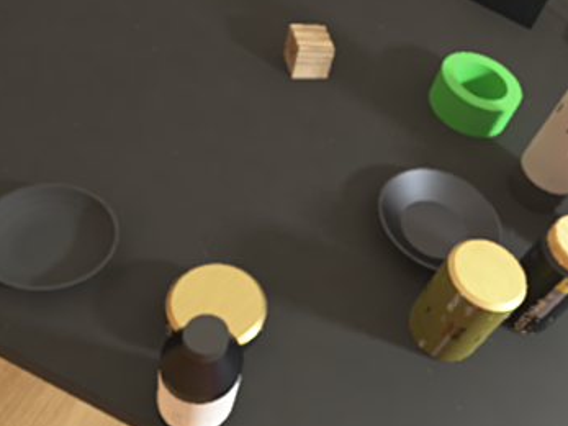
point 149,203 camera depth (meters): 0.621
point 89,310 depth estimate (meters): 0.540
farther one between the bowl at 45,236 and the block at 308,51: block
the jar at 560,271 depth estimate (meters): 0.519
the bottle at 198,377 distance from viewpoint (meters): 0.411
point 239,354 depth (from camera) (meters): 0.434
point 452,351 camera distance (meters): 0.545
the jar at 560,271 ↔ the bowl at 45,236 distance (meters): 0.471
